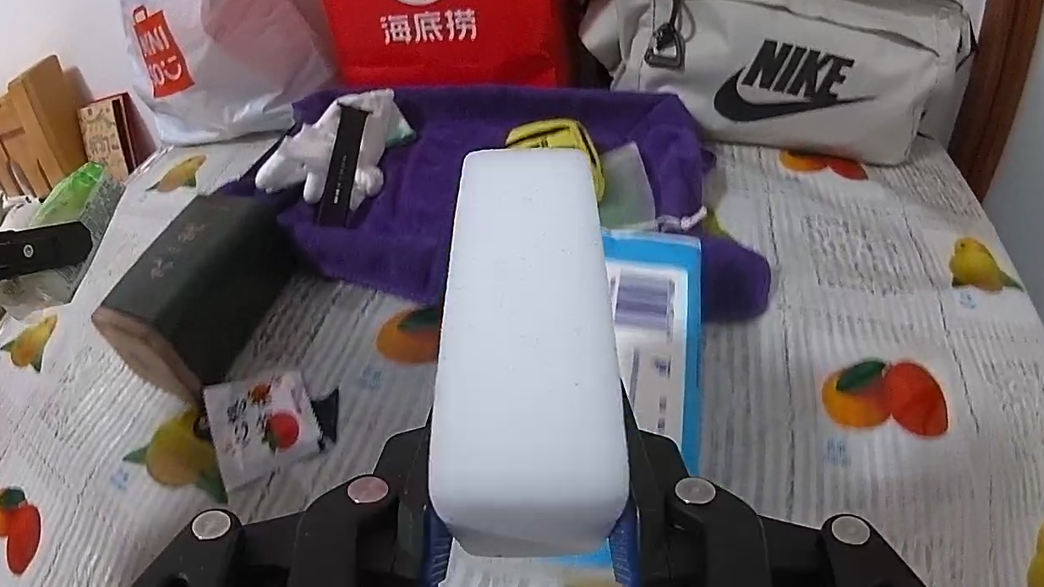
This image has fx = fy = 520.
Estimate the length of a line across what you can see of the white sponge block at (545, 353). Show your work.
Real size ≈ 3.3 cm
Edge pixels: (440, 353), (616, 353)
Apparent size = 616 - 440 = 176 px
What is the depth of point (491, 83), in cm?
45.3
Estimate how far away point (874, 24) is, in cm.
33.1
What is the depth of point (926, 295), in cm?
27.8
